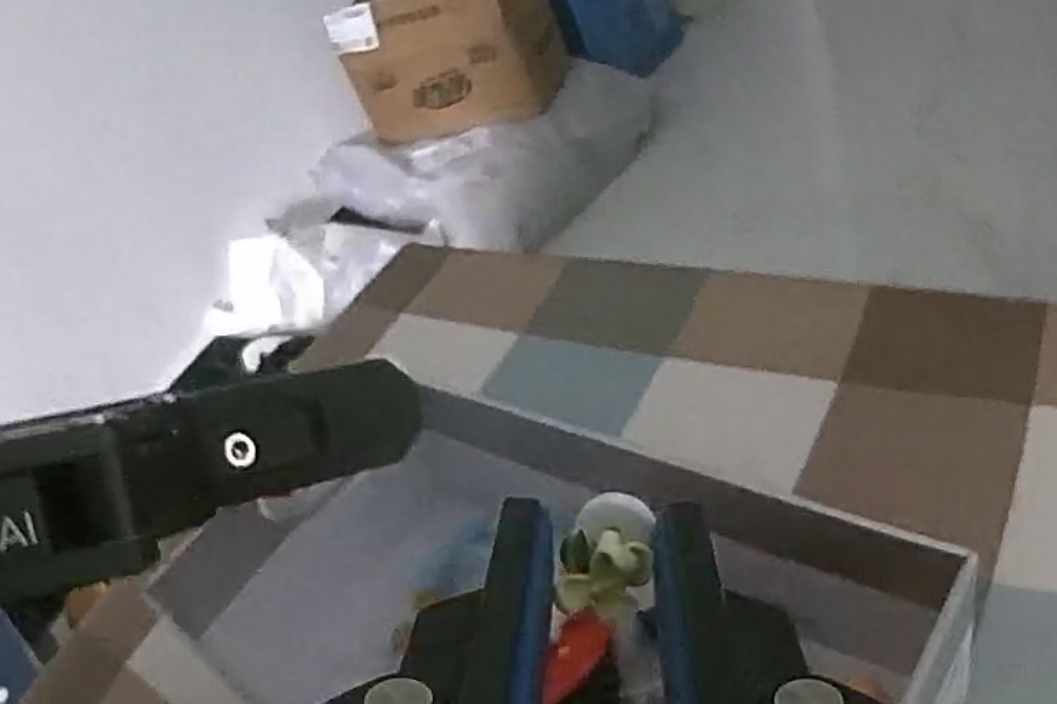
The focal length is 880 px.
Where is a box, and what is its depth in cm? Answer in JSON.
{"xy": [450, 44], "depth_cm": 110.9}
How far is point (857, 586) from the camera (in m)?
0.179
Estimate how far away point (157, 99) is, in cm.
101.0
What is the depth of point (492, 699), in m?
0.079
